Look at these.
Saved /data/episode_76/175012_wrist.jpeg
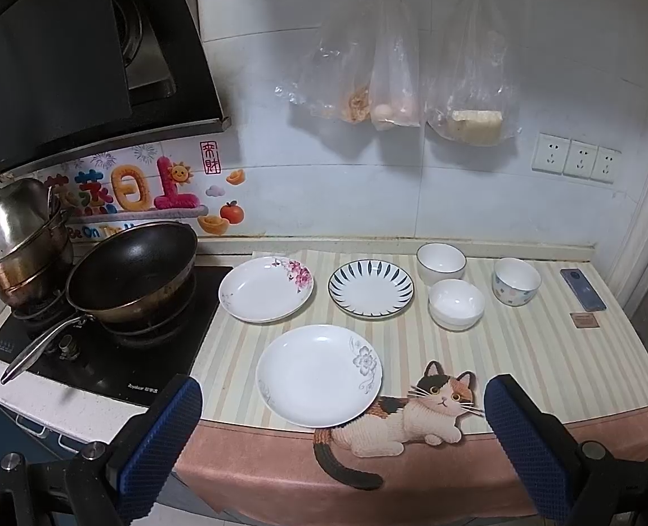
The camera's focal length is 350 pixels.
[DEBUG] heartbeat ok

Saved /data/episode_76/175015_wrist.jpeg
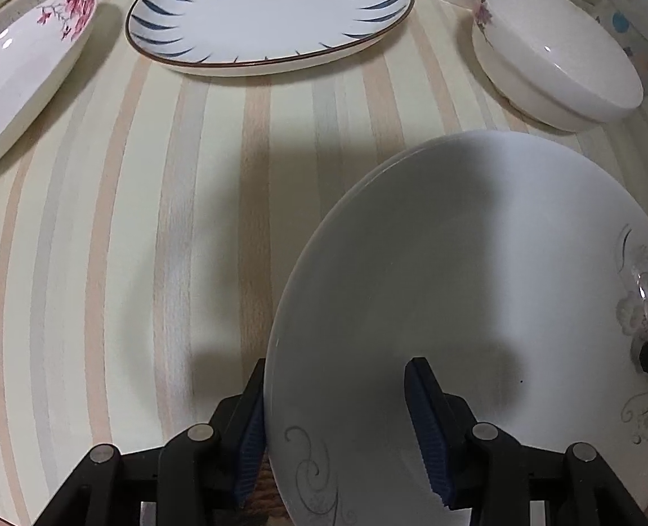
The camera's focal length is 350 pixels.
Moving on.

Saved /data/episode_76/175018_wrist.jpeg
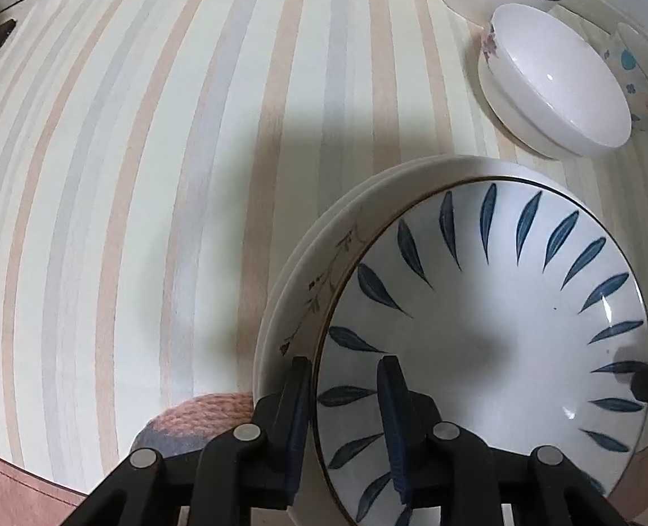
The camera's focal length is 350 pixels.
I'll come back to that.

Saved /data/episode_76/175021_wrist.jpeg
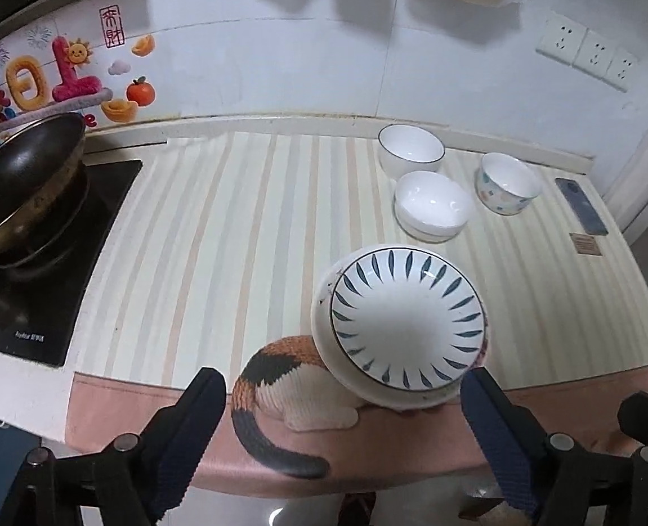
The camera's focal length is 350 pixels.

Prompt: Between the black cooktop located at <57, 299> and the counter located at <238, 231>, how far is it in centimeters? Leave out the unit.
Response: 29.9

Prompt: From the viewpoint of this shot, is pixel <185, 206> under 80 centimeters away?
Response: Yes

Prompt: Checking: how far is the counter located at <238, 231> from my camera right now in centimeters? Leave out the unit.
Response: 48.0

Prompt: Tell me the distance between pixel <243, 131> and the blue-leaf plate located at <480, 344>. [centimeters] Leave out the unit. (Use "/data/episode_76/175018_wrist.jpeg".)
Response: 15.6

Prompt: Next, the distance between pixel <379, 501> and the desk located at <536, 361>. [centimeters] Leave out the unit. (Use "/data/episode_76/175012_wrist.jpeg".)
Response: 41.3

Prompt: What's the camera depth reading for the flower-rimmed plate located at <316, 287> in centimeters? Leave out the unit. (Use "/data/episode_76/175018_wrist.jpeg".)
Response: 10.8

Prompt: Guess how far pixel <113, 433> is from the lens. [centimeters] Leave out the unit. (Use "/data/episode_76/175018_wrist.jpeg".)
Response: 12.8

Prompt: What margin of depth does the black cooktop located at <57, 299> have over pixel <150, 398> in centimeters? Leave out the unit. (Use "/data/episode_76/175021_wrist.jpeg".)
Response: 5.8

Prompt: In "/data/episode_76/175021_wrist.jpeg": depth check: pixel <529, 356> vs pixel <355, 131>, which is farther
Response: pixel <355, 131>

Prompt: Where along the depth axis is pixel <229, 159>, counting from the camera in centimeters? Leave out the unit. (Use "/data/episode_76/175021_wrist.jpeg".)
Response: 57.8

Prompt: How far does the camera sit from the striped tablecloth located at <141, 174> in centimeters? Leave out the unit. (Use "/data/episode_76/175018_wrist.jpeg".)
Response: 15.6

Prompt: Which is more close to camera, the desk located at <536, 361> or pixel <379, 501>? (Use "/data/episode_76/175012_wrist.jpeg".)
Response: pixel <379, 501>

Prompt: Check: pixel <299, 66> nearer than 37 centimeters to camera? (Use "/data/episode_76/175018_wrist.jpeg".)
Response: Yes

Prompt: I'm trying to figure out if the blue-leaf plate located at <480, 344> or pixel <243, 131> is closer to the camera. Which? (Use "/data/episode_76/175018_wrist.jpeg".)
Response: blue-leaf plate located at <480, 344>

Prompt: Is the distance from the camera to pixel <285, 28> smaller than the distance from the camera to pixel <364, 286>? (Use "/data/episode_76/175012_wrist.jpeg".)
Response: Yes

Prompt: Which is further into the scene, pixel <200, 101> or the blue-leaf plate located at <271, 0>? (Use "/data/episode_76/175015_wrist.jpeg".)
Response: blue-leaf plate located at <271, 0>

